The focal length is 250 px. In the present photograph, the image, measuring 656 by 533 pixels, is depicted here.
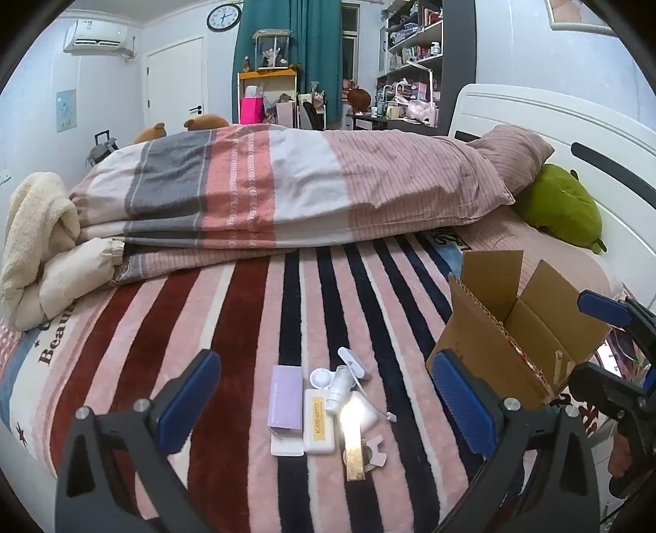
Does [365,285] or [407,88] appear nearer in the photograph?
[365,285]

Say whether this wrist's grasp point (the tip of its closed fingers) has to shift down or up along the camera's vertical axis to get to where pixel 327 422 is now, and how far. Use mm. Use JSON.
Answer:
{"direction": "down", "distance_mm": 131}

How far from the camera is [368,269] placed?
52.0 centimetres

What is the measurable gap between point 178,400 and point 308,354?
0.932 feet

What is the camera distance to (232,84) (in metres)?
1.985

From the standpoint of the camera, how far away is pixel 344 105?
90.88 inches

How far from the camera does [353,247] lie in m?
0.590

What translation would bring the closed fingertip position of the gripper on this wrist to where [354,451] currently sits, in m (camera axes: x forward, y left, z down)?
(0.084, -0.029, 0.145)

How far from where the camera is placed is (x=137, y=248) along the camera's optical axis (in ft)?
1.465

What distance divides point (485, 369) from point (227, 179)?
0.570 metres

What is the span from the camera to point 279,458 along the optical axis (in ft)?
0.726

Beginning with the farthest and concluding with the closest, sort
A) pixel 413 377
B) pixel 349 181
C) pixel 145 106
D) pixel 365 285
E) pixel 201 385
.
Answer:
pixel 145 106
pixel 349 181
pixel 365 285
pixel 413 377
pixel 201 385

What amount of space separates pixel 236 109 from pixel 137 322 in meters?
2.706

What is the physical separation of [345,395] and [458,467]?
0.567 ft

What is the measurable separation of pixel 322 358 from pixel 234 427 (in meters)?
0.154

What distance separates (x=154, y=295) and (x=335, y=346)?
0.365 m

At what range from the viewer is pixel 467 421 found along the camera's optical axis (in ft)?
0.230

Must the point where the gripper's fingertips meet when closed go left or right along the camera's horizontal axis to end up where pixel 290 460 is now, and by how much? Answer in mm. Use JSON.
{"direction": "left", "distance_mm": 40}

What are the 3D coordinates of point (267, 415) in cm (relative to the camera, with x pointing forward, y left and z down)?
(26.5, 7.1, 16.6)

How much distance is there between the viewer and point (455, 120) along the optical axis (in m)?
1.139

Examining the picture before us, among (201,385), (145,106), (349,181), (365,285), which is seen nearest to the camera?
(201,385)

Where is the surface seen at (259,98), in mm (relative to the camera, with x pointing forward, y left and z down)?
(1971, 670, -1781)

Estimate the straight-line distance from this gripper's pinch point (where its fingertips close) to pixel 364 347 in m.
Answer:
0.245

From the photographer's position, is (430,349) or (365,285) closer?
(430,349)

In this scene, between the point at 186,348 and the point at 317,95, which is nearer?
the point at 186,348

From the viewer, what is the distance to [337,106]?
2273 mm

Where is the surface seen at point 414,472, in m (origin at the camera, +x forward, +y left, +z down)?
(0.207, -0.098, 0.219)
